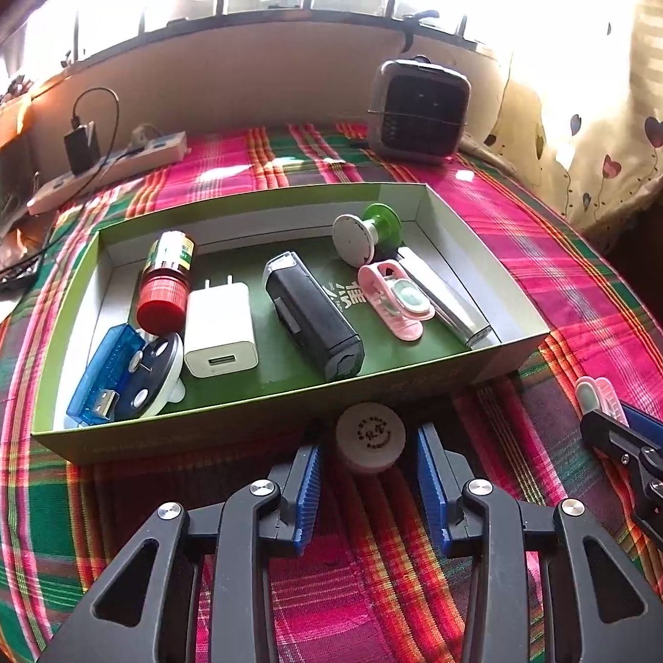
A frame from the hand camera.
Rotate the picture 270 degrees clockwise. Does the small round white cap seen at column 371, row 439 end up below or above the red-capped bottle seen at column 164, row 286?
above
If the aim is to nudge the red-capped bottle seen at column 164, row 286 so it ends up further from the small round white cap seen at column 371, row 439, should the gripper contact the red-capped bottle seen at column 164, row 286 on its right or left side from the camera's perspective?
right
